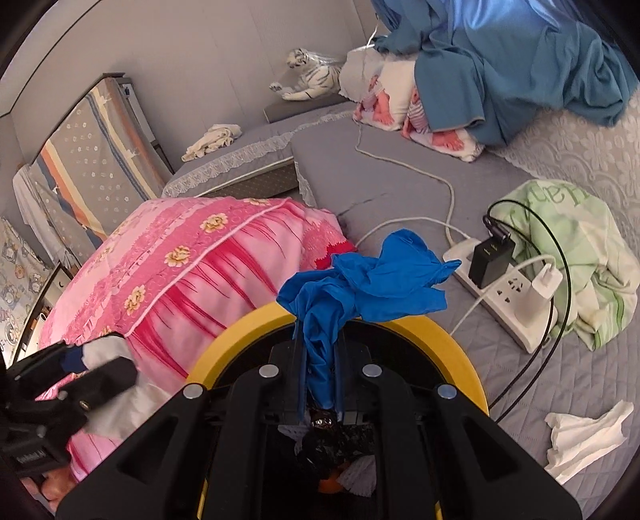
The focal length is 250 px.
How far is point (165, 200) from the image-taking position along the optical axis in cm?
59.2

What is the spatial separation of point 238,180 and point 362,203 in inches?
43.54

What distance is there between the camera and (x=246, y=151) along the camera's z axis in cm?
132.7

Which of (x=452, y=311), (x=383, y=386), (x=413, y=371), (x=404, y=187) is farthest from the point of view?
(x=404, y=187)

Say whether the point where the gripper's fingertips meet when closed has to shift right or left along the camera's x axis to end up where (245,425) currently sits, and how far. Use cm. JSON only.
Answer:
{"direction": "left", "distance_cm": 2.1}

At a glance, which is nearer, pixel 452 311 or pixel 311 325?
pixel 311 325

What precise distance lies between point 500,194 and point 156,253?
2.340 feet

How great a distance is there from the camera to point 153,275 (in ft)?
0.966

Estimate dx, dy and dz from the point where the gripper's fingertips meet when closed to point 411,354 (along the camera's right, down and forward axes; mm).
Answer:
(81, 48, 70)

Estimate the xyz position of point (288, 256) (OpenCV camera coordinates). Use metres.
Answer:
(-0.045, -0.006, 0.344)

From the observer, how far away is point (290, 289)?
0.421 ft

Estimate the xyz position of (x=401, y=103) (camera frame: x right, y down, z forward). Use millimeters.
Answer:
(344, -662, 845)

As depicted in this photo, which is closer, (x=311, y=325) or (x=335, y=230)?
(x=311, y=325)

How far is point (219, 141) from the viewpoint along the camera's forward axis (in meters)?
1.625

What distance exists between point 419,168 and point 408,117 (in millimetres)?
341

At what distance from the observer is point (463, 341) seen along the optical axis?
0.254 metres

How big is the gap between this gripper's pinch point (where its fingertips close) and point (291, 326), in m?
0.122

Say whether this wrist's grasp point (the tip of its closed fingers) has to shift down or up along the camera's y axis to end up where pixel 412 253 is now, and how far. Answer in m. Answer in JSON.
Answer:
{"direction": "up", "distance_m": 0.040}

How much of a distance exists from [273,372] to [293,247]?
282 mm

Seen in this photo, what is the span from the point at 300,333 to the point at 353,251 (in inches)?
12.23

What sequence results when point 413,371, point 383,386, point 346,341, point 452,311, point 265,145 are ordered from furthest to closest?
point 265,145 → point 452,311 → point 413,371 → point 346,341 → point 383,386

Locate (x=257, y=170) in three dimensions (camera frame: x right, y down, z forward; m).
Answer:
(-0.382, -0.547, 1.391)

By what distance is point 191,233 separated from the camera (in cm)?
35.0

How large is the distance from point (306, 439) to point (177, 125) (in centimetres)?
254.8

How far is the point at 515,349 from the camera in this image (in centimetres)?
21.5

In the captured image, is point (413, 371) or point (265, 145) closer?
point (413, 371)

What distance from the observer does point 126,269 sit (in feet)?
1.202
